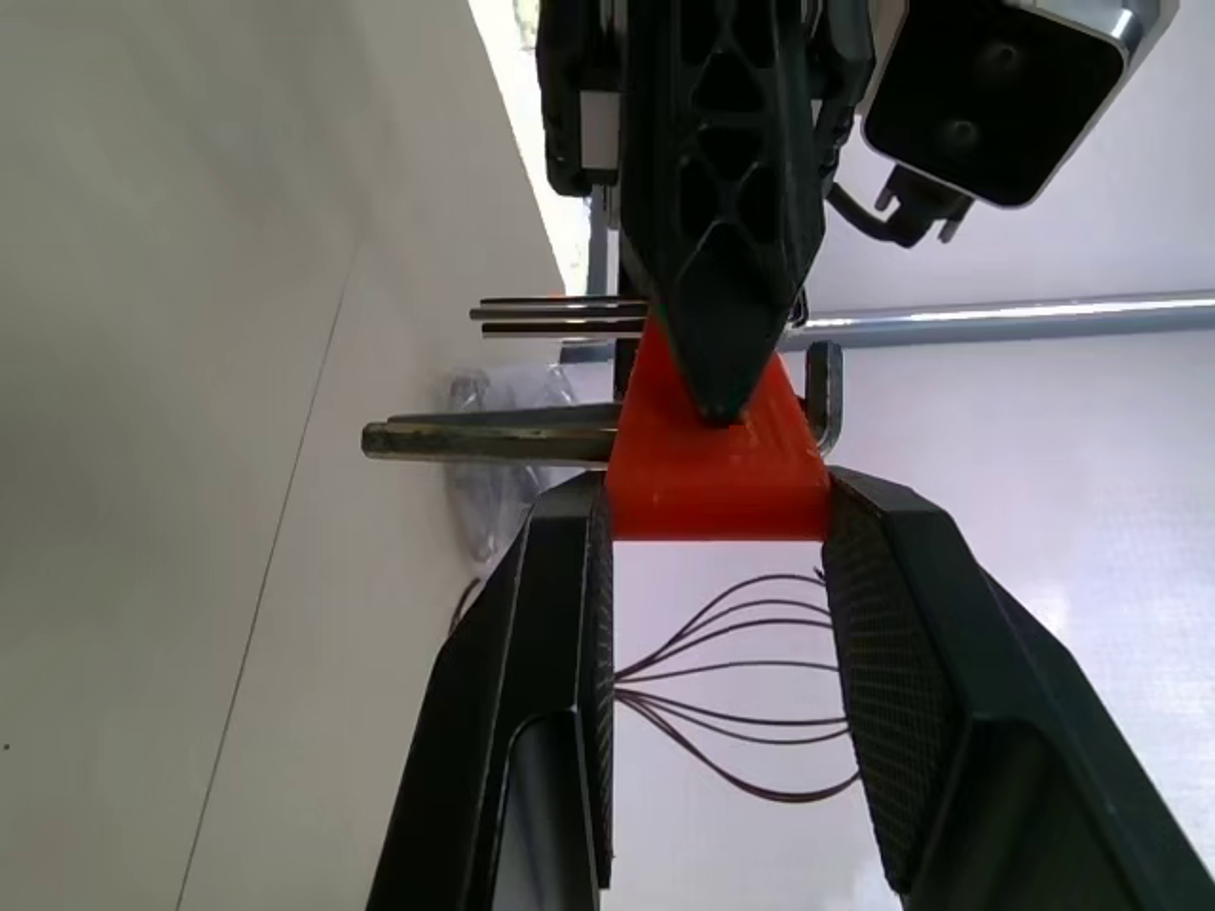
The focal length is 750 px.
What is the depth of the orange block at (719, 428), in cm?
9.8
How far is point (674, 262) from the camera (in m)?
0.093
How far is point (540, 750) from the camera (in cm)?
6.1
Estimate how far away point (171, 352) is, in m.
0.264
